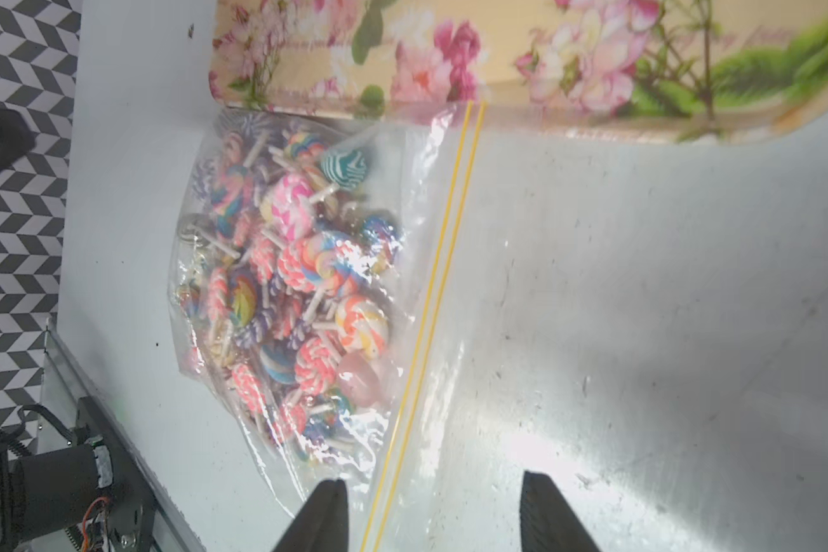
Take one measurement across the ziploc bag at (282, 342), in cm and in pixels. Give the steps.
Actual size ≈ 17.5 cm
Opposite edges: (256, 464), (331, 126)
Size in pixels = √((331 - 256)² + (464 - 126)²) = 346 px
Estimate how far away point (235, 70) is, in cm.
25.5
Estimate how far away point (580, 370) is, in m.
0.131
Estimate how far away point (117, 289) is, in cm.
39.7
